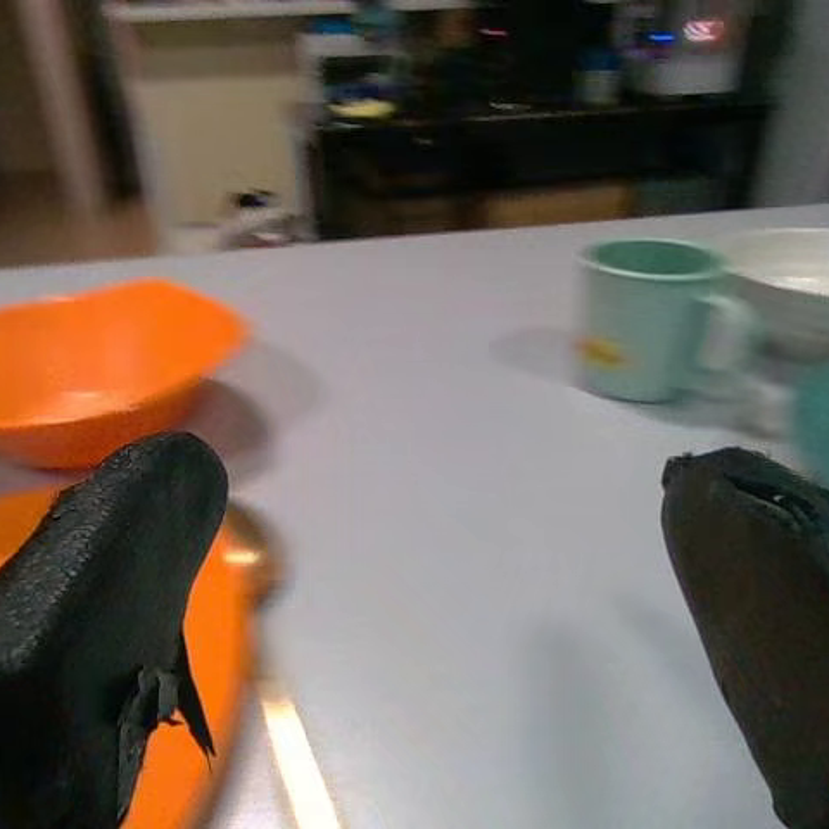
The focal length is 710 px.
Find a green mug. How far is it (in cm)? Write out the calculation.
Pixel: (664, 335)
Edges: (586, 320), (755, 320)
Apparent size = 755 − 586 = 169 px
Real size ≈ 8.7 cm
Distance = focal length × real size ÷ apparent size = 710 × 8.7 ÷ 169 = 36.6 cm
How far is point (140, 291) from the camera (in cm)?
45.4
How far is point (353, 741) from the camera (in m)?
0.22
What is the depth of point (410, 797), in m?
0.21
